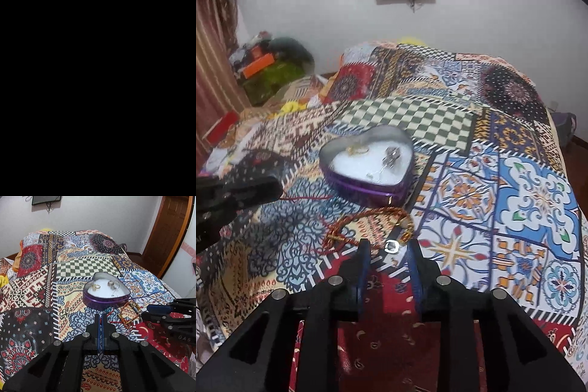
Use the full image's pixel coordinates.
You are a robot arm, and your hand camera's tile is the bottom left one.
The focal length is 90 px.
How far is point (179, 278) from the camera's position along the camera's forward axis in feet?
2.707

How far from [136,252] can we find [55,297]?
7.549 feet

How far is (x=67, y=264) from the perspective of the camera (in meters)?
0.266

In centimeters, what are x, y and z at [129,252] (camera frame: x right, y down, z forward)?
(71.7, -96.8, 190.0)

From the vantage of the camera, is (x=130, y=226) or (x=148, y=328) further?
(x=130, y=226)

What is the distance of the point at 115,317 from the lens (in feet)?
0.567

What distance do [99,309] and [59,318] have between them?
0.275 ft

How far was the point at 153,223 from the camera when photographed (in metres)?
1.312

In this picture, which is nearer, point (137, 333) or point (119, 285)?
point (137, 333)

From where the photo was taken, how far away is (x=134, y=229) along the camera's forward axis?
1.445 m

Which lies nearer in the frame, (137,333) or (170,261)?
(137,333)

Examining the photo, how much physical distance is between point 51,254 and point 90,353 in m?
0.552

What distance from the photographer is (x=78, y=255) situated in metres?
0.412

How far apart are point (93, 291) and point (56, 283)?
10.4cm

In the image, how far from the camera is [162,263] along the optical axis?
1.463 meters

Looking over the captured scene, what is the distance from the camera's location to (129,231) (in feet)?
4.744

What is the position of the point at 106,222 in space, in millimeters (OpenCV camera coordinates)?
(126, -1179, 1197)
